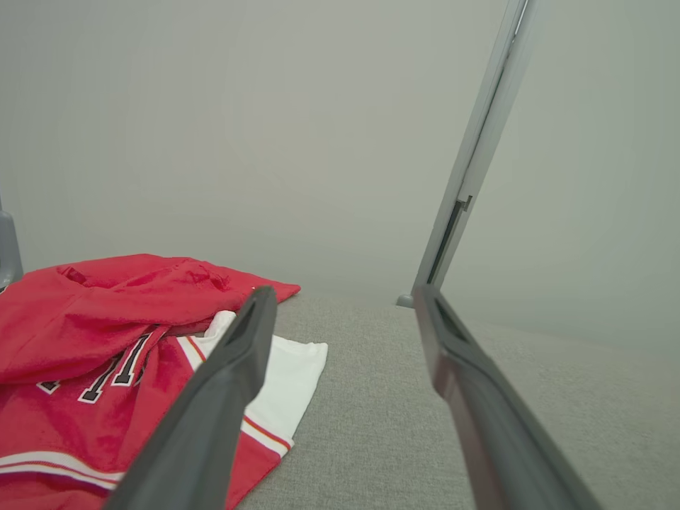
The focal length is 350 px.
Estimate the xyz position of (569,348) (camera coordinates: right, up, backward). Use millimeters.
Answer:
(338, -138, -488)

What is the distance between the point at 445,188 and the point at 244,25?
1.609 ft

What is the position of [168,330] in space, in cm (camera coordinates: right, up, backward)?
(-16.0, -7.1, -32.6)

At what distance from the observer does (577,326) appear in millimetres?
812

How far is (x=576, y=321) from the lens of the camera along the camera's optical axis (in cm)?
80.9

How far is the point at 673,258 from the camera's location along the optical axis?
2.387ft

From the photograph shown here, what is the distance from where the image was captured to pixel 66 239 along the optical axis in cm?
80.9

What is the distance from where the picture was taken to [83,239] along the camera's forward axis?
0.81 m

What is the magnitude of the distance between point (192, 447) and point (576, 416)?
411 millimetres

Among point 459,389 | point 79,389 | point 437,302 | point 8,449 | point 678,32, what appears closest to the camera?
point 459,389

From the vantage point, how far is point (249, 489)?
21.4 centimetres

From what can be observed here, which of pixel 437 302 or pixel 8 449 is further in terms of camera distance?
pixel 8 449

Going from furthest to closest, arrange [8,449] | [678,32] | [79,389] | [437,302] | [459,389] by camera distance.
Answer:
[678,32] > [79,389] > [8,449] > [437,302] > [459,389]

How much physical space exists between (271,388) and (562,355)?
404 millimetres

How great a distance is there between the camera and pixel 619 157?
0.67 meters

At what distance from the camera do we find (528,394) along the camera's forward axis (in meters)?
0.35

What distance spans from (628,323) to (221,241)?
3.254 ft

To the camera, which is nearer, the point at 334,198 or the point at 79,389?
the point at 79,389

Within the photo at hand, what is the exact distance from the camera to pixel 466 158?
713 mm

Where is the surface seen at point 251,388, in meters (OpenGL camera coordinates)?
(-0.021, -0.032, -0.082)

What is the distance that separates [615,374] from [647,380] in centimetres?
6.0

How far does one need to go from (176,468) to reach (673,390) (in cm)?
63.6

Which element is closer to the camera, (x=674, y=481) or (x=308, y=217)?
(x=674, y=481)
